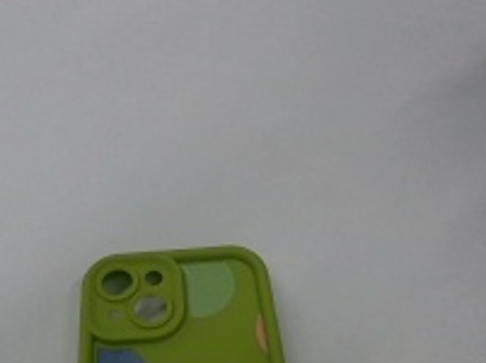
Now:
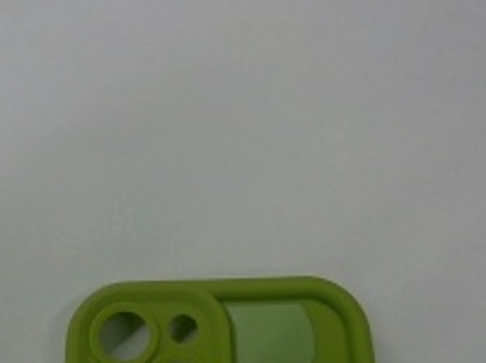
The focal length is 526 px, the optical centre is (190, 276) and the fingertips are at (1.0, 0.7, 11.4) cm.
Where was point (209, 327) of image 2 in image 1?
[169, 276]
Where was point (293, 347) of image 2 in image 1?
[221, 286]
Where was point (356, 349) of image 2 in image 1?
[260, 285]
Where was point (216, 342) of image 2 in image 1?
[174, 283]
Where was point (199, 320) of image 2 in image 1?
[163, 273]
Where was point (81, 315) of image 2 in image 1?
[90, 273]
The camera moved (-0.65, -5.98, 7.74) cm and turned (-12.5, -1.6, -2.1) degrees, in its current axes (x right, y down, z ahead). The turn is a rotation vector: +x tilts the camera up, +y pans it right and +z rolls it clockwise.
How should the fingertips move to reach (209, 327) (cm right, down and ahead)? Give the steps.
Same point in image 1: (169, 276)
Lens distortion: small
Without the rotation = (169, 276) rotated by (12.5, 1.6, 2.1) degrees = (186, 159)
Disparity in y = 159 − 327 = -168 px
Pixels from centre = 159 − 276 = -117 px
Depth = (focal length × move down − pixels from centre × move ahead) ÷ disparity = (526 × (-5.98) − (-117) × 7.74) ÷ (-168) = (-3145.48 − (-905.58)) ÷ (-168) = -2239.9 ÷ (-168) = 13.3 cm
Right of the camera = (x − centre x) × depth ÷ focal length = (209 − 190) × 13.3 ÷ 526 = 0.5 cm
Down from the camera = (y − centre y) × depth ÷ focal length = (327 − 276) × 13.3 ÷ 526 = 1.3 cm
From the fingertips = (right, down, depth) − fingertips = (0.5, 1.3, 13.3) − (1.0, 0.7, 11.4) = (-0.5, 0.6, 1.9) cm
Would the fingertips close on that exact spot? no
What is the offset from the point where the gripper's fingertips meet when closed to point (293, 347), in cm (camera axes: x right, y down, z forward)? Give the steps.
Same point in image 1: (221, 286)
Lens distortion: small
Without the rotation = (221, 286) rotated by (12.5, 1.6, 2.1) degrees = (238, 171)
Disparity in y = 171 − 347 = -176 px
Pixels from centre = 171 − 276 = -105 px
Depth = (focal length × move down − pixels from centre × move ahead) ÷ disparity = (526 × (-5.98) − (-105) × 7.74) ÷ (-176) = (-3145.48 − (-812.7)) ÷ (-176) = -2332.78 ÷ (-176) = 13.3 cm
Right of the camera = (x − centre x) × depth ÷ focal length = (293 − 190) × 13.3 ÷ 526 = 2.6 cm
Down from the camera = (y − centre y) × depth ÷ focal length = (347 − 276) × 13.3 ÷ 526 = 1.8 cm
From the fingertips = (right, down, depth) − fingertips = (2.6, 1.8, 13.3) − (1.0, 0.7, 11.4) = (1.6, 1.1, 1.9) cm
Would the fingertips close on that exact spot? no
